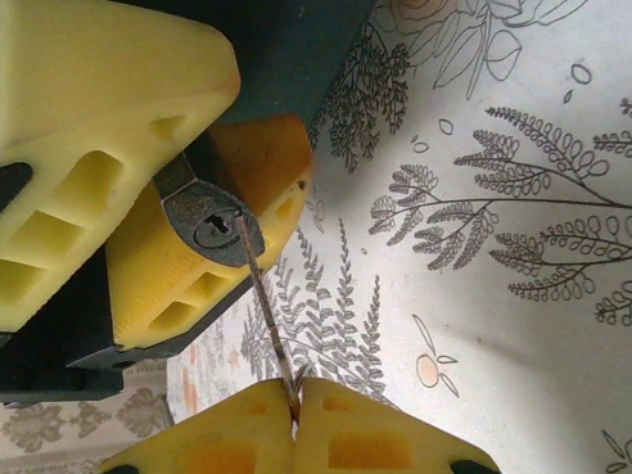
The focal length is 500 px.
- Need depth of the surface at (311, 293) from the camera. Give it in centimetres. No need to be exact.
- 19 cm
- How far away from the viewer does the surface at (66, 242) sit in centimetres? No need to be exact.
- 8 cm
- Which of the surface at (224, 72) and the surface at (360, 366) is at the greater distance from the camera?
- the surface at (360, 366)
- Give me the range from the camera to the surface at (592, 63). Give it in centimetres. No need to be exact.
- 8 cm
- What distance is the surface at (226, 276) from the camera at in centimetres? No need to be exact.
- 11 cm
